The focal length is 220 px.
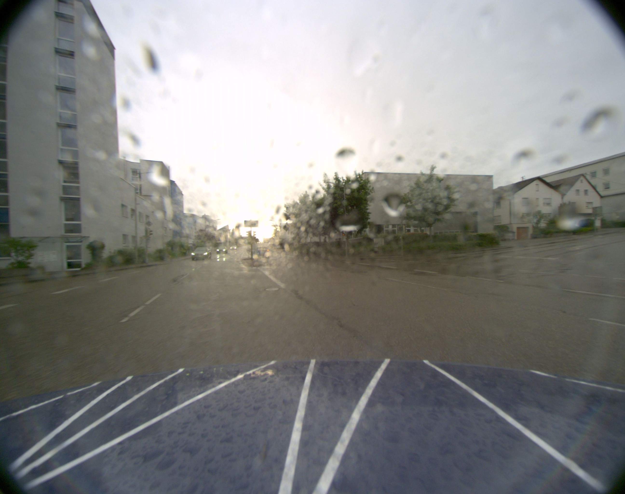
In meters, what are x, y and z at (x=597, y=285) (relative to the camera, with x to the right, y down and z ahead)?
(10.65, 1.36, 8.24)

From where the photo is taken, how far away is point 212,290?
8.43 m

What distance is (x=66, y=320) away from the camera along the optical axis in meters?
5.08

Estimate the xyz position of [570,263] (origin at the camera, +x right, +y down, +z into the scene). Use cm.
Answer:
(1541, 82, 1316)

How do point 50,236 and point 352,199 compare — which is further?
point 352,199

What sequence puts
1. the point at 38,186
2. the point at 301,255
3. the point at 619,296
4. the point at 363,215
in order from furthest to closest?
the point at 301,255
the point at 363,215
the point at 38,186
the point at 619,296

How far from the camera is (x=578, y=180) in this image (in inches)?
1845

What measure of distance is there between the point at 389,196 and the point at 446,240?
1184cm

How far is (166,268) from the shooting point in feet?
57.0

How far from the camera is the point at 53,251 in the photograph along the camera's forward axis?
1627 cm

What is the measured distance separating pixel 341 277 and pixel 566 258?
15.7 metres

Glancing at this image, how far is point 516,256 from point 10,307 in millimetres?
27146

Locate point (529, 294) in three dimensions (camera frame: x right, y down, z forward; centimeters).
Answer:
(724, 150, 737)

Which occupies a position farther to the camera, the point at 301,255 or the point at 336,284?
the point at 301,255

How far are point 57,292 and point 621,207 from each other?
290 ft

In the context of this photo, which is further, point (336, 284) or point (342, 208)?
point (342, 208)

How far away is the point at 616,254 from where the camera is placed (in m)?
15.0

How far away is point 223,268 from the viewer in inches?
666

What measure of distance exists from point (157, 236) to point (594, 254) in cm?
4806

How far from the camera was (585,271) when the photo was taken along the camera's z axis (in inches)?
429

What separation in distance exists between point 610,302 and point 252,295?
10.7m

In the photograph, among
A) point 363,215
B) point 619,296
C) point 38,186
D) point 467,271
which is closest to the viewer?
point 619,296

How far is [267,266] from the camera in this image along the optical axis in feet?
59.2
